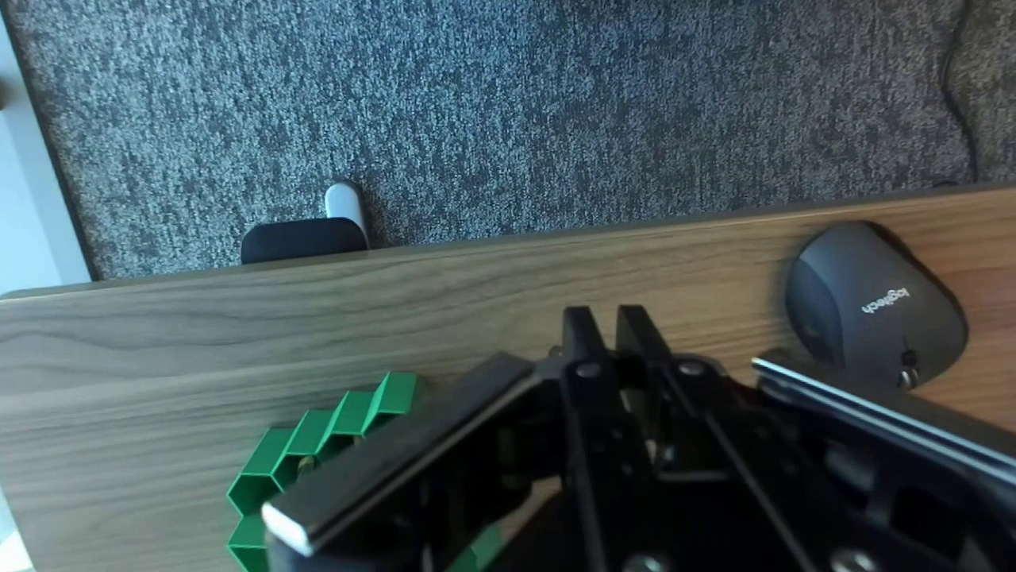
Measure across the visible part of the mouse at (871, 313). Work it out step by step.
Actual size: about 9.0 cm
Opposite edges: (805, 245), (934, 377)
Size in the image = sqrt((934 - 805)^2 + (377 - 245)^2) = 185 px
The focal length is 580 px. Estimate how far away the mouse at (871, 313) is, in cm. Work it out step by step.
Depth = focal length * actual size / size in the image = 580 * 9.0 / 185 = 28.2 cm
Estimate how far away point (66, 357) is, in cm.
29.9
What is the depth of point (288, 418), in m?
0.31
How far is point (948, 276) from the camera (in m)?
0.30
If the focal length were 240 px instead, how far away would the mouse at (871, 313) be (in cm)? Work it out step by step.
Depth = focal length * actual size / size in the image = 240 * 9.0 / 185 = 11.7 cm
